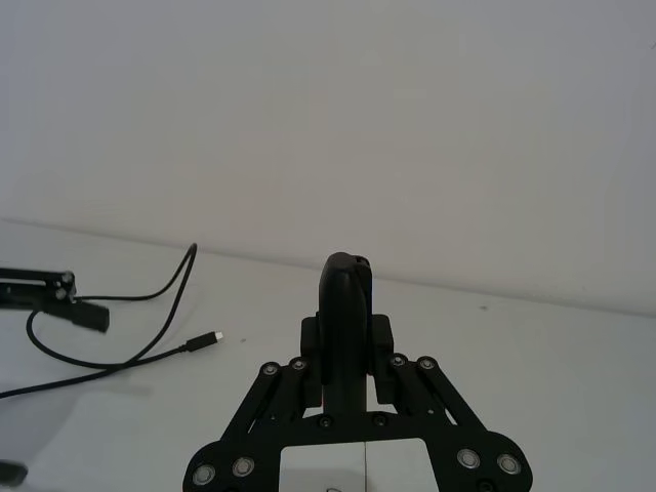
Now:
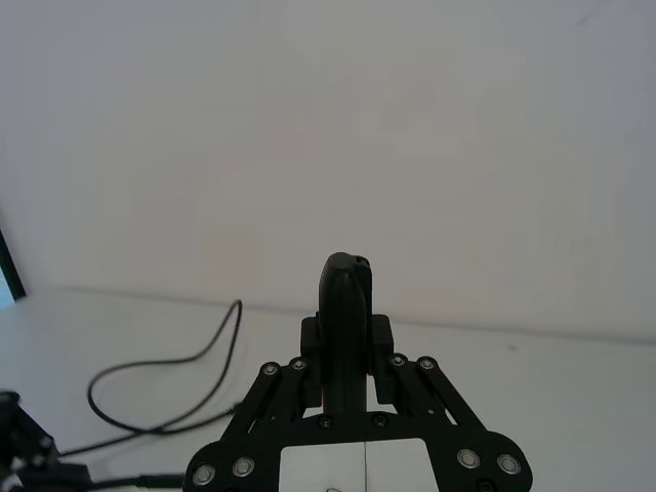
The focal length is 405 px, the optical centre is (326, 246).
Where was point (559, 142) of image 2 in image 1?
[552, 113]
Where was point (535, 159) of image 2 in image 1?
[527, 129]
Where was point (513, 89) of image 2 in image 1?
[511, 52]
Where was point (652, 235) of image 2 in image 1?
[634, 215]
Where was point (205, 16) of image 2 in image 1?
out of view
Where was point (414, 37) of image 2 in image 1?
out of view
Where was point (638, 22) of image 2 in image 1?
out of view
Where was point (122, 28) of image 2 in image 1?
out of view
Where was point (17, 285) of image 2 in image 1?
out of view
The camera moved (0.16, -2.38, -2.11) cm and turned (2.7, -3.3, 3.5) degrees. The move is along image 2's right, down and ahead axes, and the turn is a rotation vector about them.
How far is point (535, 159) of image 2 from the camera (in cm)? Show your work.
Match in image 1: (527, 129)
Lens distortion: small
Corrected for the turn = (527, 129) rotated by (-2.7, 3.3, -3.5) degrees = (547, 133)
Disparity in y = 133 − 159 = -26 px
Pixels from centre = 133 − 246 = -113 px
Depth = (focal length × move down − pixels from centre × move ahead) / disparity = (405 × (-2.38) − (-113) × (-2.11)) / (-26) = (-963.9 − 238.43) / (-26) = -1202.33 / (-26) = 46.2 cm
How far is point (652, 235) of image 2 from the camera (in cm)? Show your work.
Match in image 1: (634, 215)
Lens distortion: small
Corrected for the turn = (634, 215) rotated by (-2.7, 3.3, -3.5) degrees = (669, 213)
Disparity in y = 213 − 235 = -22 px
Pixels from centre = 213 − 246 = -33 px
Depth = (focal length × move down − pixels from centre × move ahead) / disparity = (405 × (-2.38) − (-33) × (-2.11)) / (-22) = (-963.9 − 69.63) / (-22) = -1033.53 / (-22) = 47.0 cm
